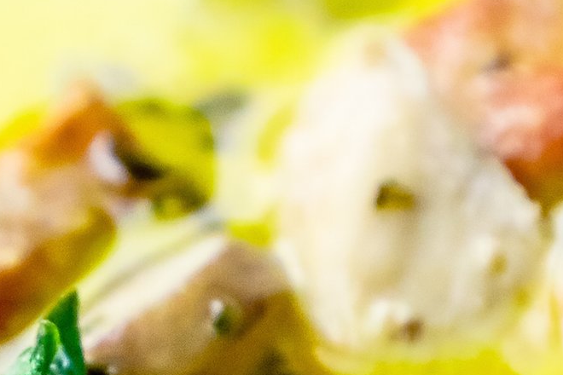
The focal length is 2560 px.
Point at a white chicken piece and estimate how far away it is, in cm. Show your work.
Location: (398, 206)
Opposite edges: (337, 53), (451, 342)
Apparent size = √((451 − 337)² + (342 − 53)²) = 311 px
Actual size ≈ 2.4 cm
Distance = focal length × actual size ÷ apparent size = 2560 × 2.4 ÷ 311 = 19.8 cm
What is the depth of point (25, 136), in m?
0.21
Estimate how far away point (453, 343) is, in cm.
19.5
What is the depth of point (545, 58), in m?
0.21
